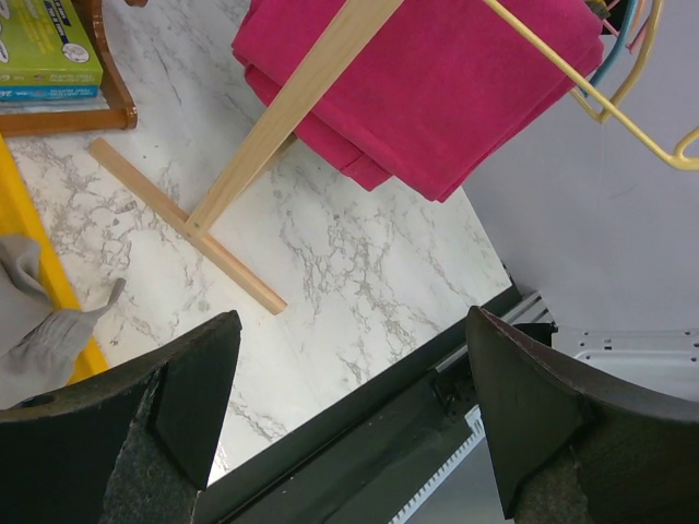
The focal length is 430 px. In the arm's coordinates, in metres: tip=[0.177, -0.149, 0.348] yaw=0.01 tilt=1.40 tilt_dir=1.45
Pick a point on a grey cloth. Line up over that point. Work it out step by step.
Grey cloth: at (42, 338)
Going straight down, the gripper lands at: (145, 421)
Gap right in the picture ≈ -0.096 m
Gap up in the picture ≈ 0.041 m
Picture right, in the arm's axes = (cos(yaw), sin(yaw)) = (cos(0.01), sin(0.01)) = (1.000, 0.010)
Picture up, in the arm's axes = (-sin(yaw), cos(yaw)) = (-0.010, 1.000)
Move = gap right × picture right + gap up × picture up = -0.096 × (1.000, 0.010) + 0.041 × (-0.010, 1.000) = (-0.096, 0.040) m
New position = tip + move = (0.177, -0.149) + (-0.096, 0.040) = (0.081, -0.109) m
Length of the move = √((-0.096)² + 0.040²) = 0.104 m
Already lined up (within 0.02 m)? 0.104 ≥ 0.02, so no
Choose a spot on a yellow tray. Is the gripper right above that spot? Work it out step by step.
Yellow tray: at (18, 213)
Going straight down, the gripper lands at: (145, 421)
Gap right in the picture ≈ -0.141 m
Gap up in the picture ≈ 0.146 m
Picture right, in the arm's axes = (cos(yaw), sin(yaw)) = (cos(0.01), sin(0.01)) = (1.000, 0.010)
Picture up, in the arm's axes = (-sin(yaw), cos(yaw)) = (-0.010, 1.000)
Move = gap right × picture right + gap up × picture up = -0.141 × (1.000, 0.010) + 0.146 × (-0.010, 1.000) = (-0.142, 0.145) m
New position = tip + move = (0.177, -0.149) + (-0.142, 0.145) = (0.035, -0.004) m
Length of the move = √((-0.142)² + 0.145²) = 0.203 m
Lined up (within 0.02 m)? 0.203 ≥ 0.02, so no
